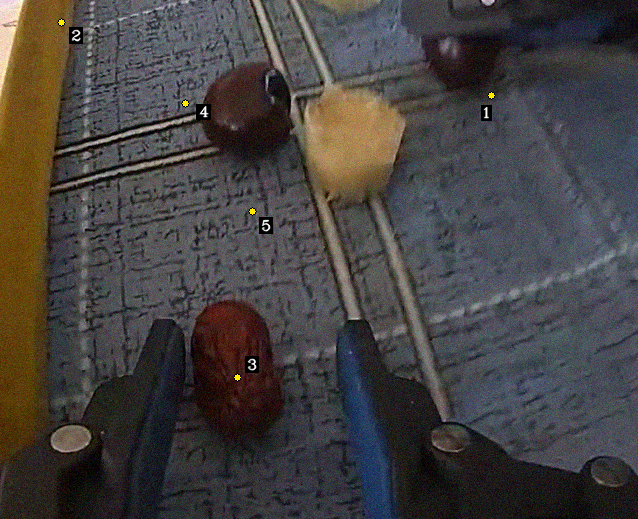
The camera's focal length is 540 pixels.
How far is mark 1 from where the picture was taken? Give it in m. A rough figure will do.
0.17 m from the camera.
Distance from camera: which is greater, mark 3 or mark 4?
mark 4
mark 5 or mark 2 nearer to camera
Mark 5 sits closer.
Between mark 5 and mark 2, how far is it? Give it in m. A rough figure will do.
I'd say 0.12 m.
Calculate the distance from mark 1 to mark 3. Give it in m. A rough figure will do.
Estimated: 0.12 m.
